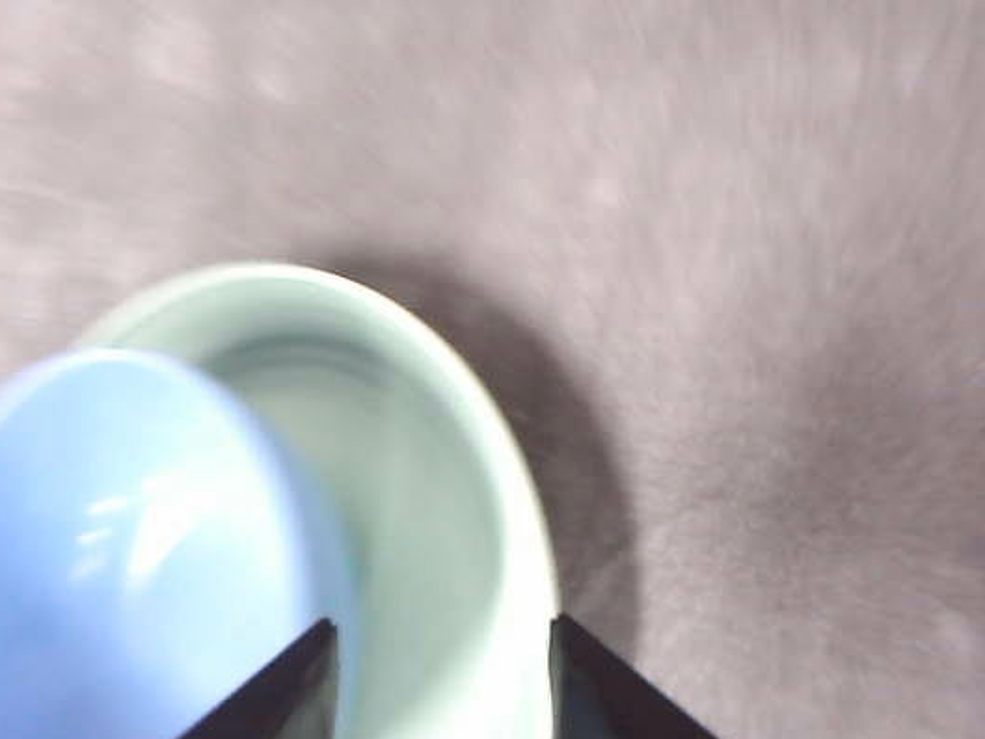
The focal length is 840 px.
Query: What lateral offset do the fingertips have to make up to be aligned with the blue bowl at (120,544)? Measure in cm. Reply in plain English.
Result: The off-center distance of the blue bowl from the gripper centerline is 9.4 centimeters left.
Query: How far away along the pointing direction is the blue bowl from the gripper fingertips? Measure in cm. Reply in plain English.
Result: Looking down the gripper's axis, the fingertips are behind the blue bowl by 11.5 centimeters.
